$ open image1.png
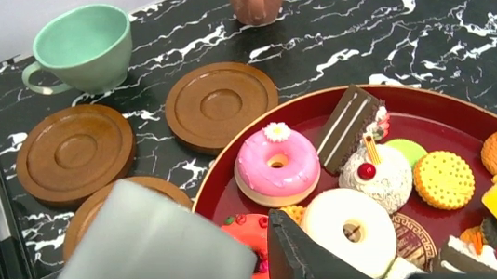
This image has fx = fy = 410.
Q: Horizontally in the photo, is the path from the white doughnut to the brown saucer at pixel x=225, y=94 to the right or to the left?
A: left
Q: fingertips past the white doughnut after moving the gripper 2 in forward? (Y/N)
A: N
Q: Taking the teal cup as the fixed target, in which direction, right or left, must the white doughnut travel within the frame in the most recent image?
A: left
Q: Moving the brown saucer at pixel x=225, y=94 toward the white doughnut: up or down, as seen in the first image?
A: down
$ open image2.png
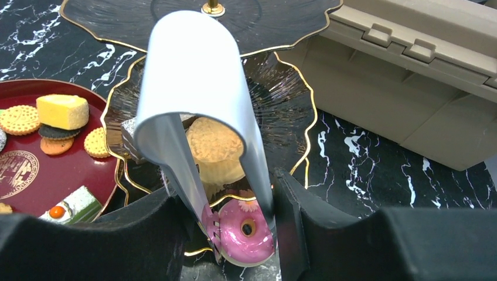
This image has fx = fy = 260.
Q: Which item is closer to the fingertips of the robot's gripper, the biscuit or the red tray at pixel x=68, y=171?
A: the red tray
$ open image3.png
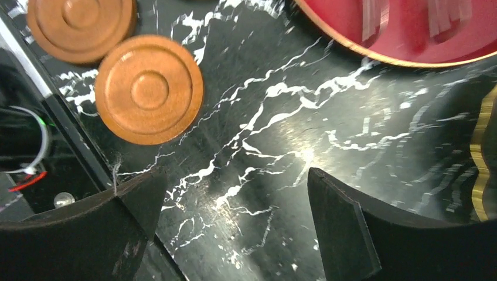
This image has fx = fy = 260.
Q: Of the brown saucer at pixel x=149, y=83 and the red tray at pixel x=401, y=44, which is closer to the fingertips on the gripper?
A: the brown saucer
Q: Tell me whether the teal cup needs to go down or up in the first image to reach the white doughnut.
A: down
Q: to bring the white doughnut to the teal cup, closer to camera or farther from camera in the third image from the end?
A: farther
